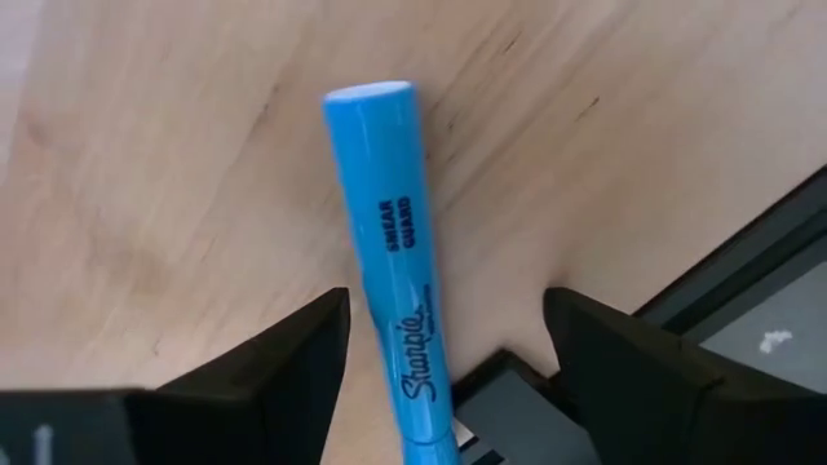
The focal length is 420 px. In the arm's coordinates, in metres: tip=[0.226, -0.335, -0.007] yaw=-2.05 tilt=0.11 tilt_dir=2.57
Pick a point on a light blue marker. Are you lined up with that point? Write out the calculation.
Light blue marker: pixel (371, 110)
Spot straight below the gripper: (454, 302)
Error right in the image ≈ -0.017 m
Error up in the image ≈ 0.053 m
Image right, in the arm's axes = (cos(yaw), sin(yaw)) = (cos(-2.05), sin(-2.05)) = (-0.461, -0.887)
Image up, in the arm's axes = (-sin(yaw), cos(yaw)) = (0.887, -0.461)
Move = error right · image right + error up · image up = -0.017 · (-0.461, -0.887) + 0.053 · (0.887, -0.461) = (0.055, -0.009) m
Target = tip + move = (0.226, -0.335) + (0.055, -0.009) = (0.281, -0.344) m
Length of the move = √(0.055² + (-0.009)²) = 0.056 m
Lined up (within 0.02 m)? 0.056 ≥ 0.02, so no
